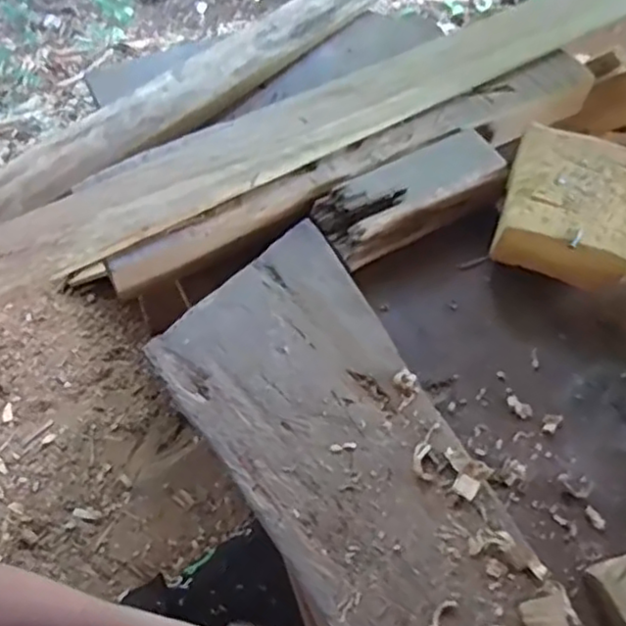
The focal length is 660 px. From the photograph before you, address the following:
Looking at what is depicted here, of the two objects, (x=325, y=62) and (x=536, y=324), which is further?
(x=325, y=62)

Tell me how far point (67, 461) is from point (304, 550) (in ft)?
3.158

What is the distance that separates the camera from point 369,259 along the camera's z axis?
0.535 metres

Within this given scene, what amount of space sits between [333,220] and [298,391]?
0.150m

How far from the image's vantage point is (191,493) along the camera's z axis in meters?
1.174

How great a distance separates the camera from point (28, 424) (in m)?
1.279

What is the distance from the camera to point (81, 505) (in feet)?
3.813

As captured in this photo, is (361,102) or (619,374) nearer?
(619,374)

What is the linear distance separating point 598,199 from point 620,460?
0.651 ft

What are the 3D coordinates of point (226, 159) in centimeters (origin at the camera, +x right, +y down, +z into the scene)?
(-7.1, -12.3, 53.9)

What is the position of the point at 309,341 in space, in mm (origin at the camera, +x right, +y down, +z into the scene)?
(-4, 21, 475)

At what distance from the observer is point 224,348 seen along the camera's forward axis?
0.465 metres

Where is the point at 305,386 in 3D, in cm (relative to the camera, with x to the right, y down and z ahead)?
(-0.6, 5.1, 45.1)

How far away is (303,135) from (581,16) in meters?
0.297

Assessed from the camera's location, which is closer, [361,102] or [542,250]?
[542,250]

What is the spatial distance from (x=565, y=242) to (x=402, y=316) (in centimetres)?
12.8

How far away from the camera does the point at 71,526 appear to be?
1135 mm

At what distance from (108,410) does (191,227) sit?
88.5cm

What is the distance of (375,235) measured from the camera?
52.5 centimetres

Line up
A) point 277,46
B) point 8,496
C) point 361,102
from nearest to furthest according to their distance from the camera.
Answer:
point 361,102
point 277,46
point 8,496

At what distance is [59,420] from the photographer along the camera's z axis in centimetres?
128.1

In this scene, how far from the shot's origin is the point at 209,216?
51.2 centimetres

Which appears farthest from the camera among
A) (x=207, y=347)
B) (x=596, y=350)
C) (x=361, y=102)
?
(x=361, y=102)
